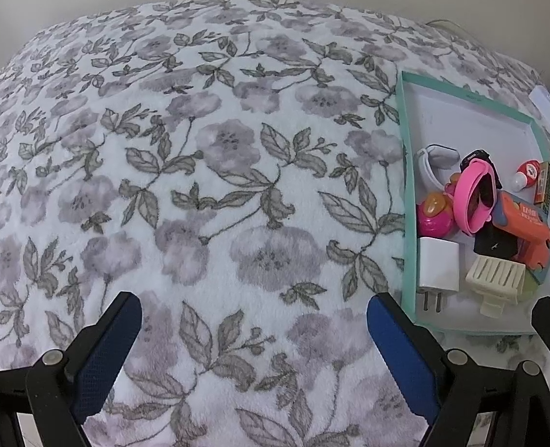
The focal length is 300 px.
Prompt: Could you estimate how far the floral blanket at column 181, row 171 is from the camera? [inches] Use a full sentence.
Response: The floral blanket at column 181, row 171 appears at a camera distance of 11.3in.

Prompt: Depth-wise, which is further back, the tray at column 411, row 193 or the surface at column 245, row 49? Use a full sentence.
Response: When the tray at column 411, row 193 and the surface at column 245, row 49 are compared by camera distance, the farther is the surface at column 245, row 49.

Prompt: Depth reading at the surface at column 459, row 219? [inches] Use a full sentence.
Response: The surface at column 459, row 219 lies at roughly 8.7in from the camera.

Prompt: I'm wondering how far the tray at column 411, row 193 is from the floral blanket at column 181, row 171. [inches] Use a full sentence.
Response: The 3D distance between the floral blanket at column 181, row 171 and the tray at column 411, row 193 comes to 8.7in.

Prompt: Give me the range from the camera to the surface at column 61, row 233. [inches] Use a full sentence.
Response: The camera sees the surface at column 61, row 233 at a depth of 10.1in.

